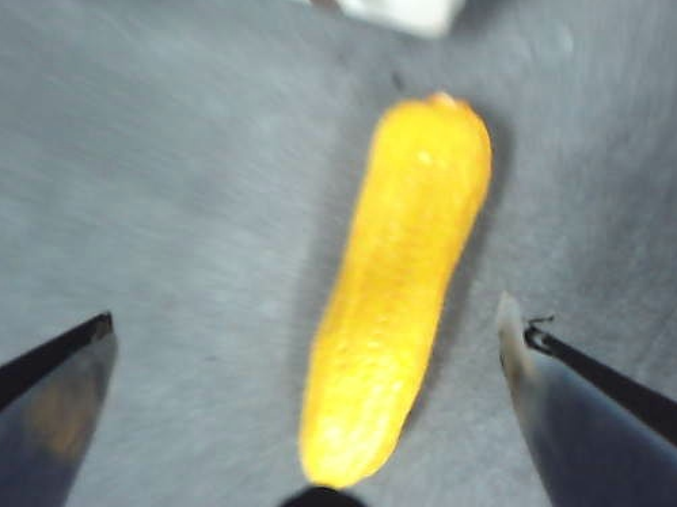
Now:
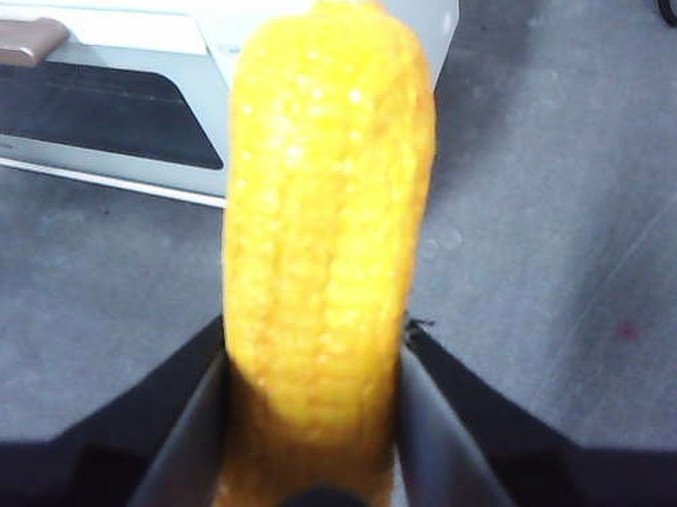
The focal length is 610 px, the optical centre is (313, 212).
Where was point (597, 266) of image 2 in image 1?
out of view
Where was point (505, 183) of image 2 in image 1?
out of view
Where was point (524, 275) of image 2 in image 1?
[672, 120]
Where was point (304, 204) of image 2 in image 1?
moved
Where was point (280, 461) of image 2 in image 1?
moved
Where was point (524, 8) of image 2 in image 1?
out of view
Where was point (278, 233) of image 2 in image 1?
moved
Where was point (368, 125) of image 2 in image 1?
moved
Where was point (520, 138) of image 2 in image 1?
out of view
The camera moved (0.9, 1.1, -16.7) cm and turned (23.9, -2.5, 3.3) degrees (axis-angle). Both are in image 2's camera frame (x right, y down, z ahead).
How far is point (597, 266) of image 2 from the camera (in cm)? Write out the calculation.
Same point in image 1: out of view, so can't triangulate
Depth ≈ 37.1 cm
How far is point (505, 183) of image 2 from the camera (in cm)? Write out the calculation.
Same point in image 1: out of view, so can't triangulate
Depth ≈ 41.8 cm
